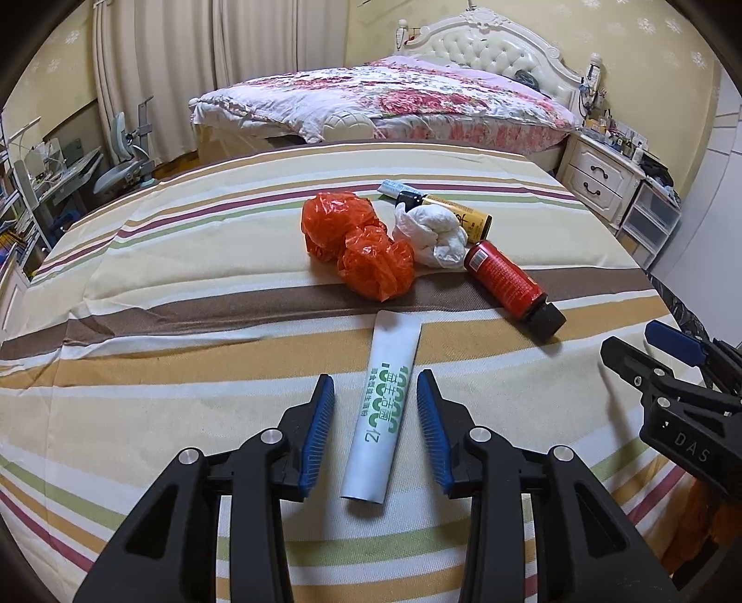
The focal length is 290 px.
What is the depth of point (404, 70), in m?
1.469
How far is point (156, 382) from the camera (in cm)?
11.8
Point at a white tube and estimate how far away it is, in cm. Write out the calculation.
Position in the image: (386, 408)
Endpoints: (362, 403), (403, 411)
Size in the image = sqrt((403 - 362)^2 + (411 - 403)^2) = 42 px
Actual size ≈ 1.8 cm
Distance = focal length * actual size / size in the image = 290 * 1.8 / 42 = 12.4 cm
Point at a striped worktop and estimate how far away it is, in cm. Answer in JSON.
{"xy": [185, 371], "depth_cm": 12.4}
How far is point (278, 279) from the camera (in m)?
0.166
